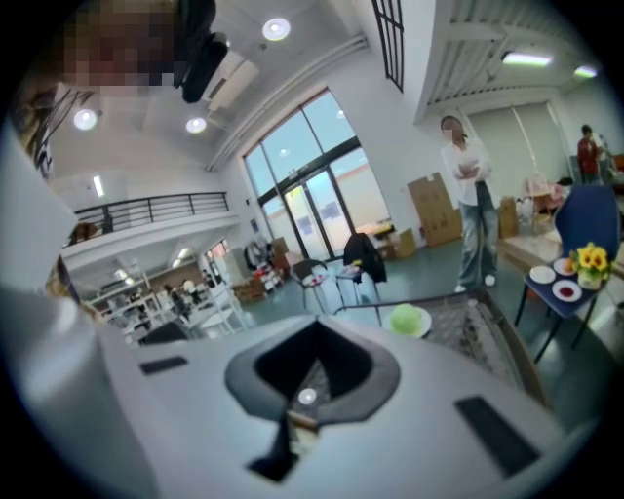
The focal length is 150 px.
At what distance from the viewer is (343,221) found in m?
3.422

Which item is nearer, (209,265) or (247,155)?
(247,155)

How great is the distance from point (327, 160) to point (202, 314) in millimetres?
6047

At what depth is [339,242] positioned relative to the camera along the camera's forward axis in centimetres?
359.5

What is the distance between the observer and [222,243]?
5704 mm

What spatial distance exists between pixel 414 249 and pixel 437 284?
1.168 meters

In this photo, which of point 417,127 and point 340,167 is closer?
point 417,127

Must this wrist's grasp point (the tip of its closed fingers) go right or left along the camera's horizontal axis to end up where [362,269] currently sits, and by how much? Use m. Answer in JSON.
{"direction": "right", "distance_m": 0.514}

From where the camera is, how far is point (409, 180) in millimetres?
2406

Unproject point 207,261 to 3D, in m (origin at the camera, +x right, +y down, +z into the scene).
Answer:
(-5.441, 0.884, 6.321)

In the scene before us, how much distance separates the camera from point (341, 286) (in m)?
2.266

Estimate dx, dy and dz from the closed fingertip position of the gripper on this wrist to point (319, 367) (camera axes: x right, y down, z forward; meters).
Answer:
(0.016, 0.325, 0.263)

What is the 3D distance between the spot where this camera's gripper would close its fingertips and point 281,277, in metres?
3.925

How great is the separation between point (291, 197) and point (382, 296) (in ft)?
10.710

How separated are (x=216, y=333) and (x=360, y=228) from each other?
3.726 m

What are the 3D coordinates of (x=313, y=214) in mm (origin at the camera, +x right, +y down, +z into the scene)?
(-72, -743, 3690)

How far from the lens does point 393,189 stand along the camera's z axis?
8.501 ft

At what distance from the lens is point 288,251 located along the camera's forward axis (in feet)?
13.855

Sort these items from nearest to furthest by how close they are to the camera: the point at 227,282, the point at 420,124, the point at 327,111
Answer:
the point at 420,124
the point at 327,111
the point at 227,282

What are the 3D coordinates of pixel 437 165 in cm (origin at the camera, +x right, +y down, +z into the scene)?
(224.7, -146.7, 207.4)

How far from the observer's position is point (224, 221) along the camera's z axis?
4.148 metres

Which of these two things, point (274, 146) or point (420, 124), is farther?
point (274, 146)

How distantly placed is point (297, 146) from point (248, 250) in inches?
125.61

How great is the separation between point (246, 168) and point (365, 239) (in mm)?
4515

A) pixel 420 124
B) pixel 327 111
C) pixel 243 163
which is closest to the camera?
pixel 420 124

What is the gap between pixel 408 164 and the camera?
232.8 centimetres

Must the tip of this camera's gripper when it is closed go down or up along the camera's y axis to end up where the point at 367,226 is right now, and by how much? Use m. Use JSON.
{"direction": "up", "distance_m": 0.448}
